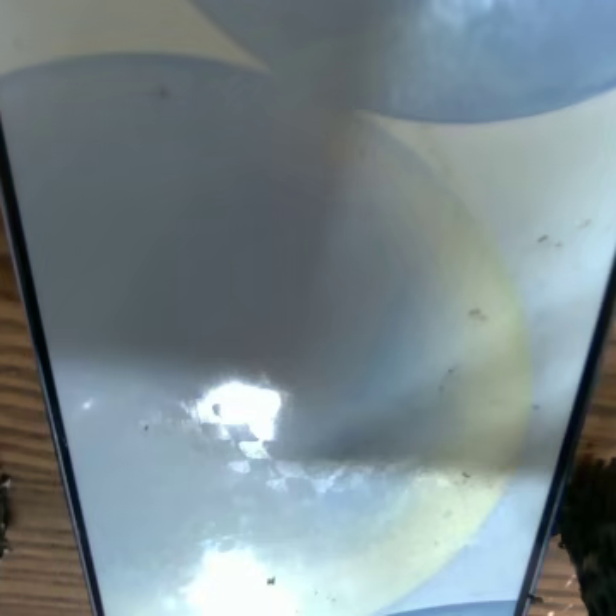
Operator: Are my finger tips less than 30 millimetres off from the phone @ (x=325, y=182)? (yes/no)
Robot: no
